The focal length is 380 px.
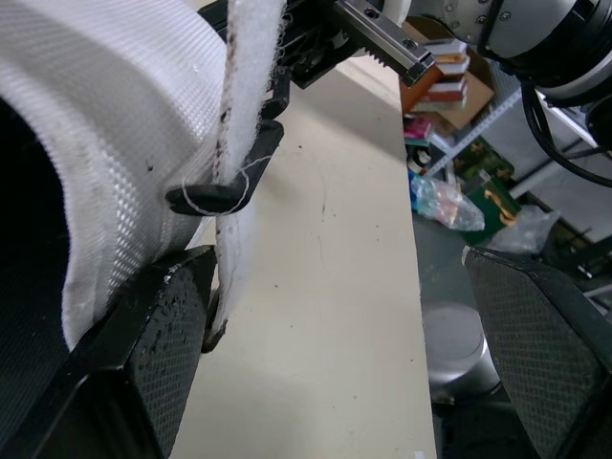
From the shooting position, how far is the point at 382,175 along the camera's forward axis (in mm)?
240

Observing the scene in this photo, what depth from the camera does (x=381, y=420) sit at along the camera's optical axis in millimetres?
146

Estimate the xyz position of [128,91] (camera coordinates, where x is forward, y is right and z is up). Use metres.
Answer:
(0.065, -0.031, 0.025)

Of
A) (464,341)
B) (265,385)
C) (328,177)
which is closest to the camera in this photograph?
(265,385)

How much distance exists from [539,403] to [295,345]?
0.290 ft

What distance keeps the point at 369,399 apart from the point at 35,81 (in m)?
0.14

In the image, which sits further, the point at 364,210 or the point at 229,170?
the point at 364,210

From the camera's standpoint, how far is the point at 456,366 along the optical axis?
31.9 centimetres

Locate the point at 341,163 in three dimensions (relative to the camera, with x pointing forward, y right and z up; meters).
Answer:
(0.222, 0.020, 0.039)

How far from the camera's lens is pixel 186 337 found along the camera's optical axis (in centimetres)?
7.7

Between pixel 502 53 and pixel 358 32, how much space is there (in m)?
0.11

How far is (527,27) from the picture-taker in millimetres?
198

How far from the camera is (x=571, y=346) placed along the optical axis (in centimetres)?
6.1

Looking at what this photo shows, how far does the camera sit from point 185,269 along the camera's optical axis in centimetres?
7.7

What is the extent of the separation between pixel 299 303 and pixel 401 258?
7.4 cm

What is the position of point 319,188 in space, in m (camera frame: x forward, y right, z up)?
(0.199, 0.007, 0.022)

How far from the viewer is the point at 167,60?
0.08 meters

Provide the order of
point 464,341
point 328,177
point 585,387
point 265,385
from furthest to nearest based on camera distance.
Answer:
1. point 464,341
2. point 328,177
3. point 265,385
4. point 585,387

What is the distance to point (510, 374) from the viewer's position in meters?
0.08

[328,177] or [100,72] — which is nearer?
[100,72]

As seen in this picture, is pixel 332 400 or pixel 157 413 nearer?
pixel 157 413

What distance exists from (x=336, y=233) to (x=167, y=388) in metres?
0.13
